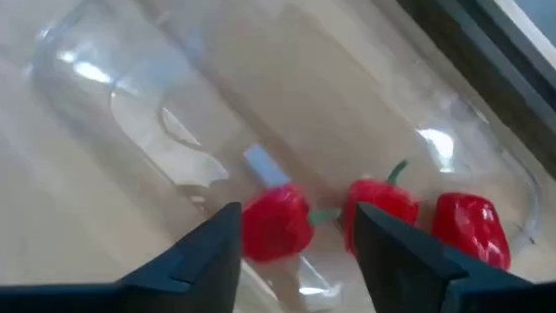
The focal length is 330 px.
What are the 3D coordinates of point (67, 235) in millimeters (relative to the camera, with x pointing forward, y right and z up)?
(148, -98, -37)

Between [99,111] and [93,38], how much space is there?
1.33 inches

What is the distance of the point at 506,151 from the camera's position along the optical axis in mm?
160

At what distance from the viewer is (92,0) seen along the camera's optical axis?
150mm

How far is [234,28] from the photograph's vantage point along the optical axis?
0.503ft

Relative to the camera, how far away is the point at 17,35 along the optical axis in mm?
148

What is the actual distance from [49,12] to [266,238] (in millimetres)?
143

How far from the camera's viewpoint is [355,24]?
15.6 cm

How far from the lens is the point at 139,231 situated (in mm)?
151

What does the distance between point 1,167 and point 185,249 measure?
0.132 metres

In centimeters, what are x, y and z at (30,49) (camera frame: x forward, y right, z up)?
(14.8, -11.4, 4.9)

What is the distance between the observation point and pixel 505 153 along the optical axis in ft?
0.526

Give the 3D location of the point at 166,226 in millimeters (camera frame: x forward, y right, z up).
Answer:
(151, -52, -33)

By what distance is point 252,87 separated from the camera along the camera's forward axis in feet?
0.505

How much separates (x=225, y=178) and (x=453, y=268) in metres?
0.108

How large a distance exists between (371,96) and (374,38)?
2.7 cm

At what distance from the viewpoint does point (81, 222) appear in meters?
0.149

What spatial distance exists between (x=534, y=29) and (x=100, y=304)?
193 mm
